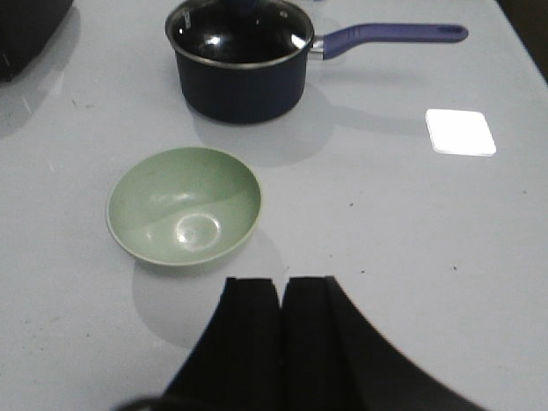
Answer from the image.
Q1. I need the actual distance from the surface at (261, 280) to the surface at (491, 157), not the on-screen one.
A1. It comes to 48.8 centimetres.

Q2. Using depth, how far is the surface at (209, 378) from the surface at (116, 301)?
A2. It comes to 33.5 centimetres.

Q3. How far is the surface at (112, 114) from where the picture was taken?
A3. About 53.5 centimetres from the camera.

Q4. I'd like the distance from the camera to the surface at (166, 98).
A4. That's 56.1 centimetres.

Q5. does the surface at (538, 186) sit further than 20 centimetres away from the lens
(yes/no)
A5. yes

